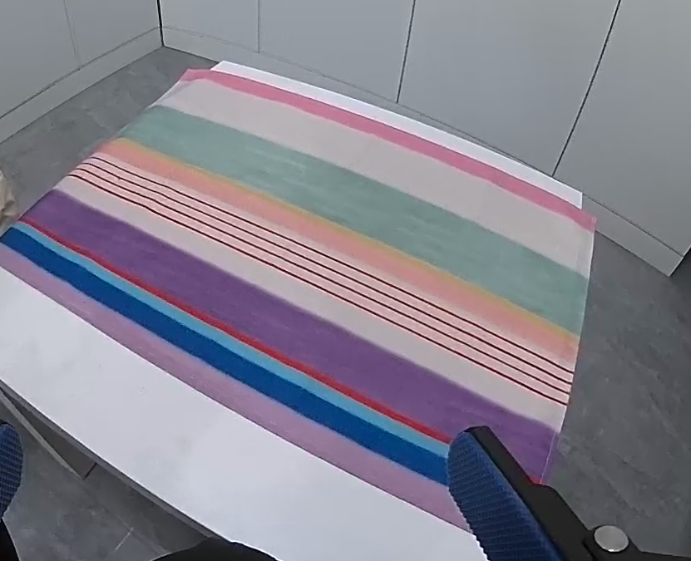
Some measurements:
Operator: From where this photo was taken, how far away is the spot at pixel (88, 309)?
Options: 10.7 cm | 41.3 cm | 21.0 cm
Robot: 41.3 cm
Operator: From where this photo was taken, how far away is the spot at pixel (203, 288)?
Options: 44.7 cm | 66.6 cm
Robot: 44.7 cm
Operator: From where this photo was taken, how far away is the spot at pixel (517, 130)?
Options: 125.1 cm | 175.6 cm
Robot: 125.1 cm
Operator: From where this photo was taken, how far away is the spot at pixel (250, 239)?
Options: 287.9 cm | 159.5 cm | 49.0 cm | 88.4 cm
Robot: 49.0 cm
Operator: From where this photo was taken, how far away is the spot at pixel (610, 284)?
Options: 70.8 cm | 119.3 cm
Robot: 119.3 cm
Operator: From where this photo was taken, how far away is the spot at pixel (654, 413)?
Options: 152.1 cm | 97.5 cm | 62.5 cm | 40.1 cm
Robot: 97.5 cm
